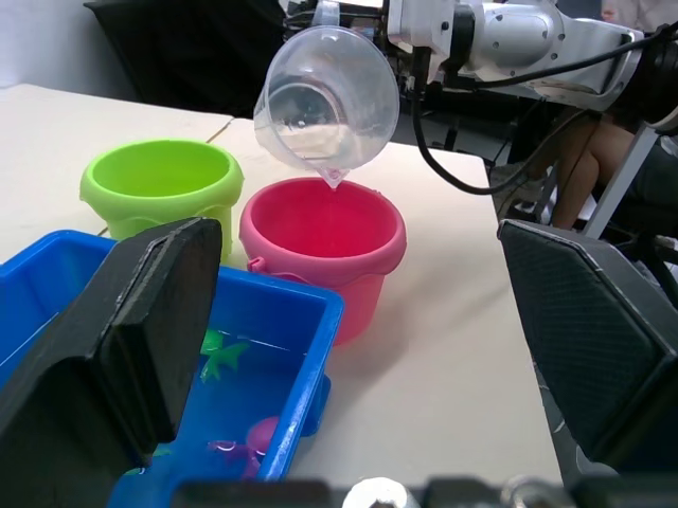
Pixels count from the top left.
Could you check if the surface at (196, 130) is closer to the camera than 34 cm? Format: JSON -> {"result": false}
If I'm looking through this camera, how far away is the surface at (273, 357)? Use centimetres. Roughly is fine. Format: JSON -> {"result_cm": 28}
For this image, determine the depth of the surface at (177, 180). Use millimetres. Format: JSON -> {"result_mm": 364}
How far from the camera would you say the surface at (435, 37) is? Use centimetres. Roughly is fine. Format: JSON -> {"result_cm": 29}
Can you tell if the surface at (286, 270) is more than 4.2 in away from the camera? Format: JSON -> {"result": true}
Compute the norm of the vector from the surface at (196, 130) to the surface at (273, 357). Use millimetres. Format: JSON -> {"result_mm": 470}
